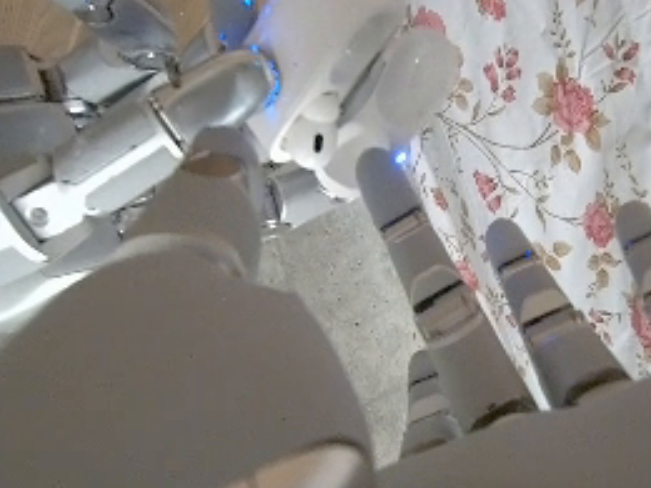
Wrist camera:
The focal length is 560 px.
Quick one: depth of the point at (x=632, y=178)?
53.3 cm.

In this picture, how far from the camera is the point at (x=624, y=181)?
54.5 cm.

I need to know if the point at (x=539, y=21) is closer than 100 cm to the camera. (Y/N)
Y.

Camera-to-point at (x=48, y=208) range?
16.4 cm.

